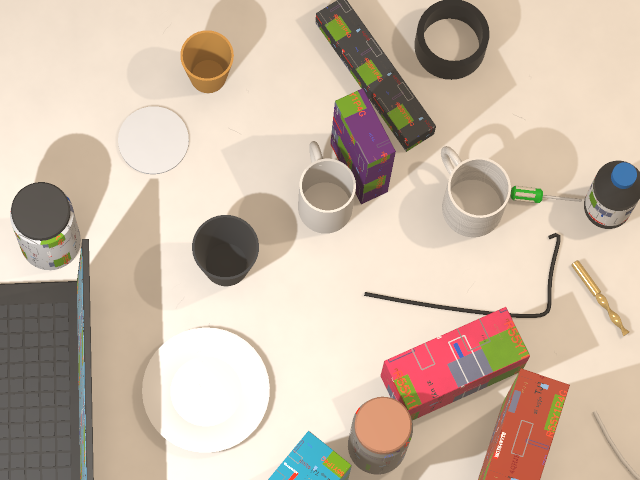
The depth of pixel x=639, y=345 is two hundred eighty-seven centimetres.
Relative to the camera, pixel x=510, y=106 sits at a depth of two hundred ninety-five centimetres.
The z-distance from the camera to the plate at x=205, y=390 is two hundred eighty-three centimetres.
